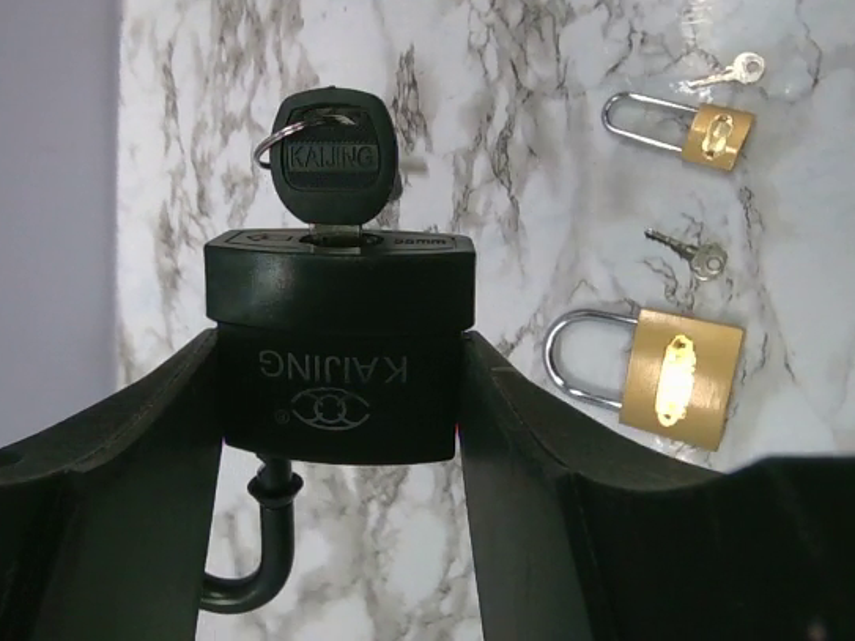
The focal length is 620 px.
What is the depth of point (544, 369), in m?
0.379
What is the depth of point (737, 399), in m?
0.322
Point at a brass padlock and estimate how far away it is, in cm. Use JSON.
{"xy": [684, 358], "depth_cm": 32.1}
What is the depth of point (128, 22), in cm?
58.2
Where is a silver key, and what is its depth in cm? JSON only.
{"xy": [707, 259], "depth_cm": 32.6}
